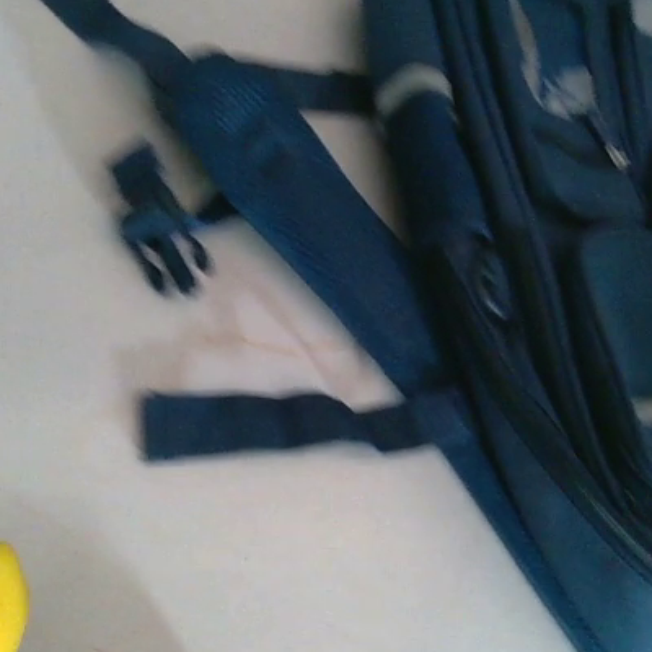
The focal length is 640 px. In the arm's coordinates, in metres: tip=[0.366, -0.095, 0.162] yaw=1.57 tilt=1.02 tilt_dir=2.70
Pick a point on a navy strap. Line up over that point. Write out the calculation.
Navy strap: pixel (181, 426)
Spot straight below the gripper: (93, 591)
Offset right in the picture ≈ 0.023 m
Offset up in the picture ≈ 0.056 m
Picture right, in the arm's axes = (cos(yaw), sin(yaw)) = (cos(1.57), sin(1.57)) = (0.001, 1.000)
Picture up, in the arm's axes = (-sin(yaw), cos(yaw)) = (-1.000, 0.001)
Move = offset right × picture right + offset up × picture up = 0.023 × (0.001, 1.000) + 0.056 × (-1.000, 0.001) = (-0.056, 0.023) m
New position = tip + move = (0.366, -0.095) + (-0.056, 0.023) = (0.310, -0.072) m
Distance to move = √((-0.056)² + 0.023²) = 0.061 m
Lined up before the move (within 0.02 m)? 0.061 ≥ 0.02, so no
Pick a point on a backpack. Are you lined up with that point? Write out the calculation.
Backpack: pixel (581, 323)
Spot straight below the gripper: (93, 591)
Offset right in the picture ≈ 0.191 m
Offset up in the picture ≈ 0.117 m
Picture right, in the arm's axes = (cos(yaw), sin(yaw)) = (cos(1.57), sin(1.57)) = (0.001, 1.000)
Picture up, in the arm's axes = (-sin(yaw), cos(yaw)) = (-1.000, 0.001)
Move = offset right × picture right + offset up × picture up = 0.191 × (0.001, 1.000) + 0.117 × (-1.000, 0.001) = (-0.117, 0.191) m
New position = tip + move = (0.366, -0.095) + (-0.117, 0.191) = (0.249, 0.096) m
Distance to move = √((-0.117)² + 0.191²) = 0.224 m
Lined up (within 0.02 m)? 0.224 ≥ 0.02, so no
